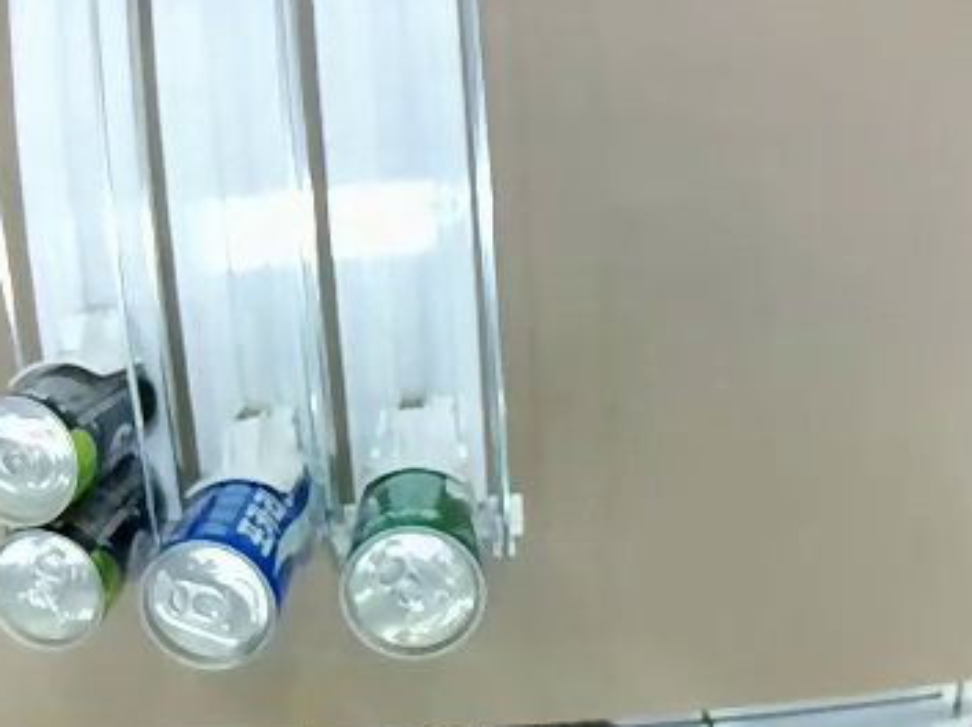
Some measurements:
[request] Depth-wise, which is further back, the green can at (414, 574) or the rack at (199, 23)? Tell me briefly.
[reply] Probably the rack.
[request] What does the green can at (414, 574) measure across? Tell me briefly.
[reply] 4.8 cm, roughly.
